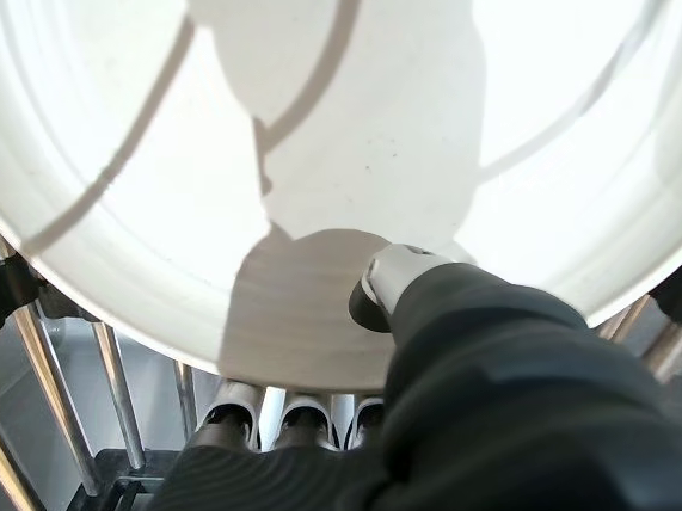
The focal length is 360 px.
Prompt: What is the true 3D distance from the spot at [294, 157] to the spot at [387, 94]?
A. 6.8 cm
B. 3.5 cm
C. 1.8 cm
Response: B

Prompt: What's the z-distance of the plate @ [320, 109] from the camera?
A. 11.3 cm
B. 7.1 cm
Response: A

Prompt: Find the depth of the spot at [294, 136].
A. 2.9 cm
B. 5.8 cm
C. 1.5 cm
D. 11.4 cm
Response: D

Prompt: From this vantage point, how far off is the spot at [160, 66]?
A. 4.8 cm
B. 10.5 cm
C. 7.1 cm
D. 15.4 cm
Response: B

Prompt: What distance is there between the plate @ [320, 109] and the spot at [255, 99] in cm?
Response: 2.0 cm.

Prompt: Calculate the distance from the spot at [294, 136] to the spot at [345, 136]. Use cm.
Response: 1.6 cm.

